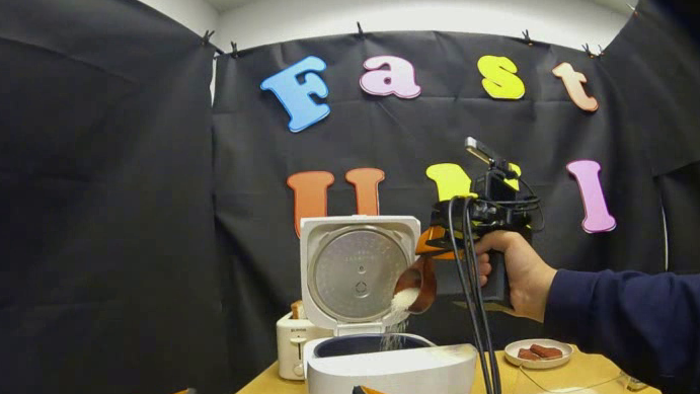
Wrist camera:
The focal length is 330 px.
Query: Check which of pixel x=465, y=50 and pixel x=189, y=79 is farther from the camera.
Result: pixel x=465, y=50
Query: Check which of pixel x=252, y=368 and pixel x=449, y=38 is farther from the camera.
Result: pixel x=449, y=38
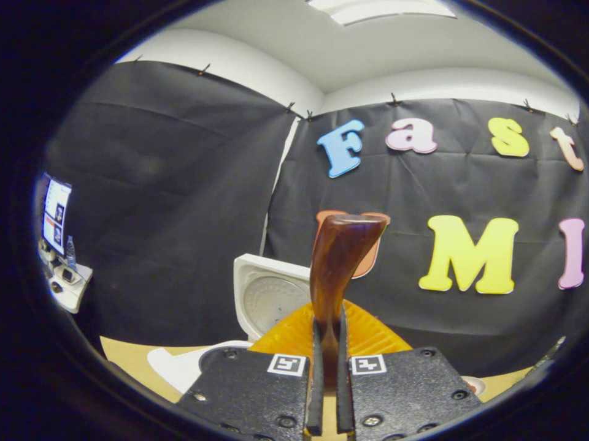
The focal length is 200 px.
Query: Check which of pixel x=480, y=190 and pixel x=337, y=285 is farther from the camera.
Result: pixel x=480, y=190
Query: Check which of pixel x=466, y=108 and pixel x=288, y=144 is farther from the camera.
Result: pixel x=288, y=144
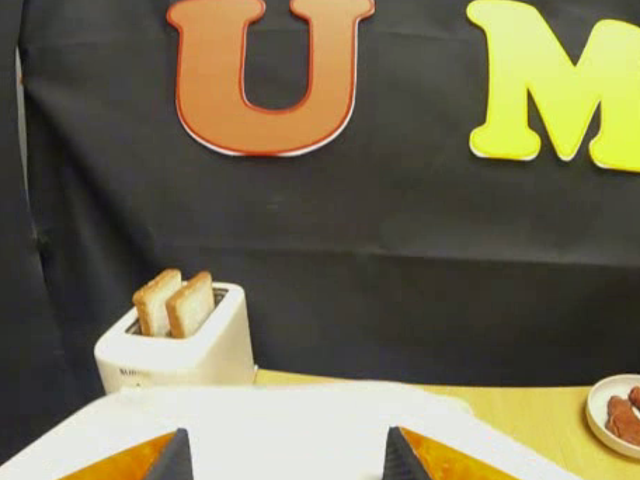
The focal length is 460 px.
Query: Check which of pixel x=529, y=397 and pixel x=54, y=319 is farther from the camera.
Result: pixel x=54, y=319
